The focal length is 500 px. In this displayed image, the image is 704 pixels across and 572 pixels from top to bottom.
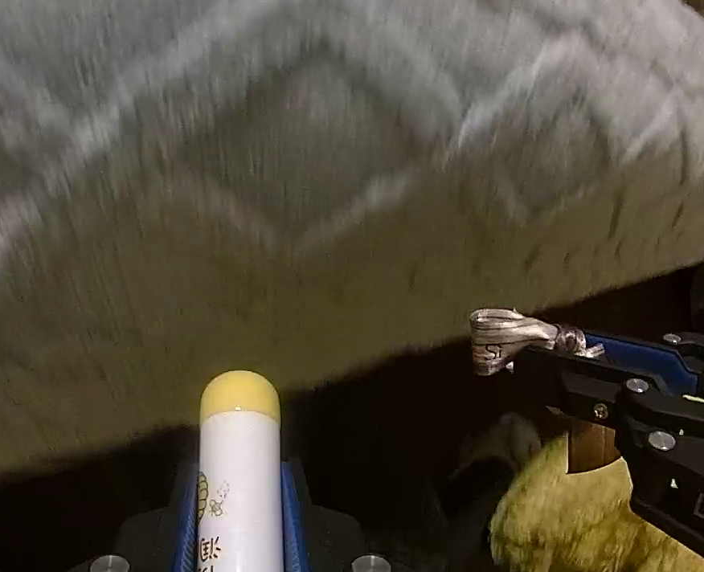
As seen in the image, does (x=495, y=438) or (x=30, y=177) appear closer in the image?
(x=30, y=177)

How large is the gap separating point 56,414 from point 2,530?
1.186 ft

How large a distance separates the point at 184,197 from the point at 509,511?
405mm

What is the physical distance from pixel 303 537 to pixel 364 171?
0.089m

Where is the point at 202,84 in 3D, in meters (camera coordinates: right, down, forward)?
(-0.029, -0.043, 0.094)

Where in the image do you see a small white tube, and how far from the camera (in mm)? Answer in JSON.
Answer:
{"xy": [239, 523], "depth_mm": 94}

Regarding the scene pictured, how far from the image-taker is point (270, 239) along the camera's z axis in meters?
0.128

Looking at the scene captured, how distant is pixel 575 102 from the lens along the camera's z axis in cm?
15.1

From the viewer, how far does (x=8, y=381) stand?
0.110 meters

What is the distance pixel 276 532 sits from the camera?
0.317 ft

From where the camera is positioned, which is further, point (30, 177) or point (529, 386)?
point (529, 386)

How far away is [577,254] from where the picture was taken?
235 mm

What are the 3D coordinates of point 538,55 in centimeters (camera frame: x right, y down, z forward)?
(6.2, -7.3, 13.8)

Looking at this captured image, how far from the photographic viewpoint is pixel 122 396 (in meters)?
0.144

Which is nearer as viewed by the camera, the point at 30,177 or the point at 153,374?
the point at 30,177

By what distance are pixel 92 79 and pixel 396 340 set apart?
162 millimetres

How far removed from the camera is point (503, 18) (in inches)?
5.08

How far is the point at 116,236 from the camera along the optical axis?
102 mm
